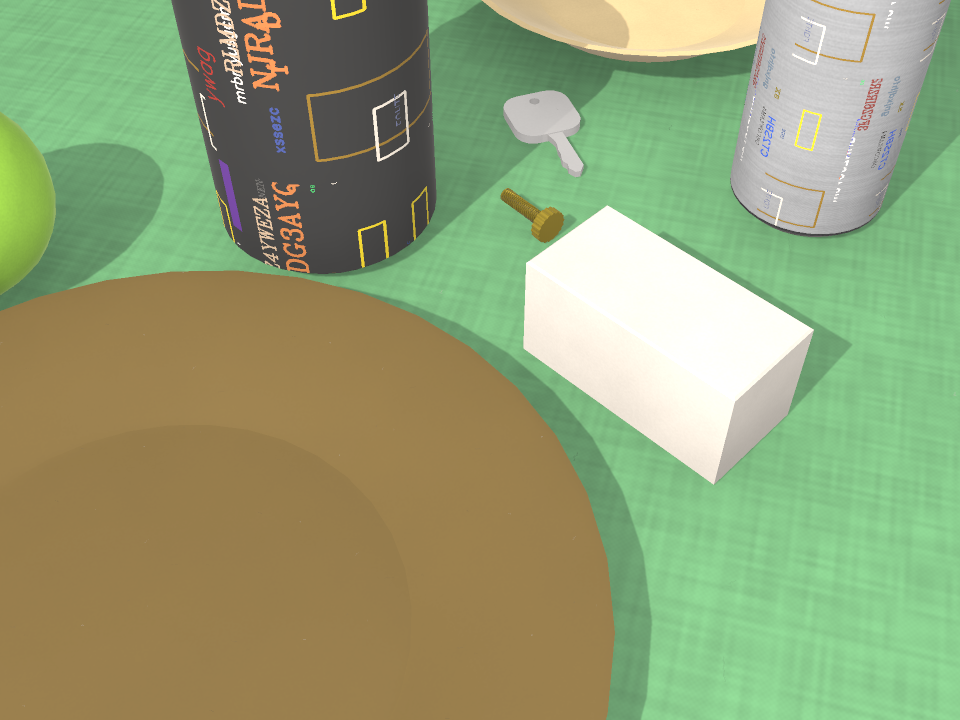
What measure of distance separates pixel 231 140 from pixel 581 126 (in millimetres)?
148

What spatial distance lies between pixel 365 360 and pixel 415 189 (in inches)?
2.58

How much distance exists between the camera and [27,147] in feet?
1.139

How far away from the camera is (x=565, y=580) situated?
278mm

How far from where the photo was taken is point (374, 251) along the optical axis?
36.6 cm

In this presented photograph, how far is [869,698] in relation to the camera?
0.274 meters

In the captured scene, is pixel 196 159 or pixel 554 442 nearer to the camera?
pixel 554 442

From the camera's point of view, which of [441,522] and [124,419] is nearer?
[441,522]

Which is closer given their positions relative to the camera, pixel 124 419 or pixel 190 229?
pixel 124 419

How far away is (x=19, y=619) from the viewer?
11.24 inches

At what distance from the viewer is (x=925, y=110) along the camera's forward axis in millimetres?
433

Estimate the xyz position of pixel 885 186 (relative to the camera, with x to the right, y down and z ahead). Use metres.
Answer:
(0.136, -0.058, 0.376)

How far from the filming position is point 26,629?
283 mm

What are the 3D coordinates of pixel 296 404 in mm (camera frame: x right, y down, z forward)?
(-54, 13, 327)

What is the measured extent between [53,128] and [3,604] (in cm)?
21.1

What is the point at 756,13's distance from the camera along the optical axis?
467 millimetres

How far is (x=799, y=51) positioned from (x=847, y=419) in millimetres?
111
